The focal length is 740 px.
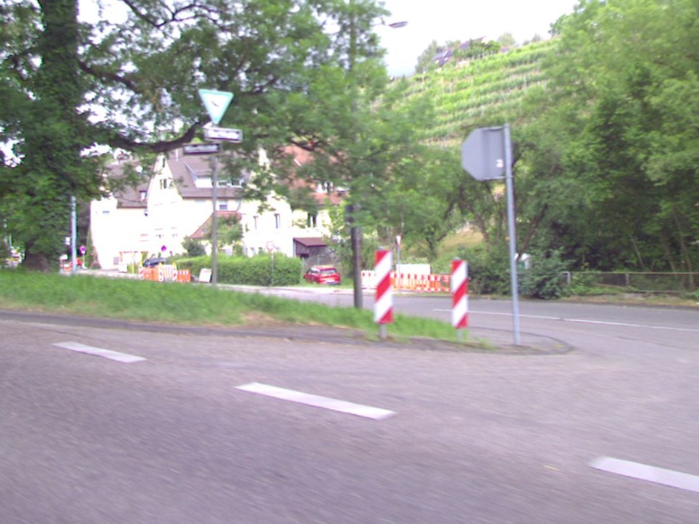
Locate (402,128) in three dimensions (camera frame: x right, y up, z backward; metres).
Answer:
(1.10, 2.70, -15.12)

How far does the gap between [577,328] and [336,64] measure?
8.91 meters

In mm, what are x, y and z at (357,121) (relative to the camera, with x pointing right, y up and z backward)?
(145, 2626, -13989)

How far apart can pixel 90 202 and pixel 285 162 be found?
953 centimetres

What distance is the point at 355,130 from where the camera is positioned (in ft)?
49.7

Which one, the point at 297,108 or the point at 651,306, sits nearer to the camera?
the point at 297,108

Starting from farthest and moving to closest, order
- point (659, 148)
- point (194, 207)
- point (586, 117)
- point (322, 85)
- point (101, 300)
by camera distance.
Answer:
point (194, 207) → point (586, 117) → point (659, 148) → point (322, 85) → point (101, 300)

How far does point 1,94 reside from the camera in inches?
502

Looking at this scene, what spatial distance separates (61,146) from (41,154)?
1.29ft

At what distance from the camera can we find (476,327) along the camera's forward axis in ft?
68.1

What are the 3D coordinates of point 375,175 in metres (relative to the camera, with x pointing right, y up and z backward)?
(0.52, 1.70, -14.90)

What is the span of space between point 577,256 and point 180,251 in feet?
161

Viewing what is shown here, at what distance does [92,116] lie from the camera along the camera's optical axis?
50.0 ft

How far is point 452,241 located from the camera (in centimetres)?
5966

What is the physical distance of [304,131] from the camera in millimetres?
15309

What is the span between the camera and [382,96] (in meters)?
14.4

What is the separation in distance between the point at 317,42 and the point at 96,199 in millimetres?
8386

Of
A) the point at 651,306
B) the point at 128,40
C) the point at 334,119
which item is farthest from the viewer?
the point at 651,306

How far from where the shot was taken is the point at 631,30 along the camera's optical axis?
88.4ft

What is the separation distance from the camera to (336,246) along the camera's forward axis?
51.9 meters

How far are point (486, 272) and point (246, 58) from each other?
1676cm

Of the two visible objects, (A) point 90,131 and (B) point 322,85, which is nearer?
(A) point 90,131
